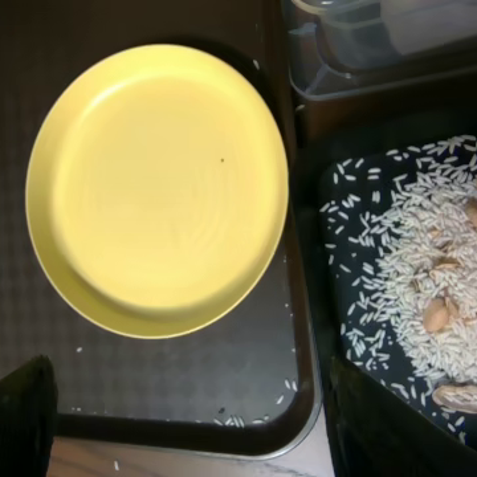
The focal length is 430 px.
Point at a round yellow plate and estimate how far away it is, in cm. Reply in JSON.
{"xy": [155, 190], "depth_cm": 28.9}
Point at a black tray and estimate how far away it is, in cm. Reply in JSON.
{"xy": [376, 425], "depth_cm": 6.7}
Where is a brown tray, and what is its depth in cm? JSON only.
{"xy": [146, 390], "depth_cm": 29.4}
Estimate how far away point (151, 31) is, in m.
0.292
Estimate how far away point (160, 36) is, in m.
0.290
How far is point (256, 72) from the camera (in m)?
0.264
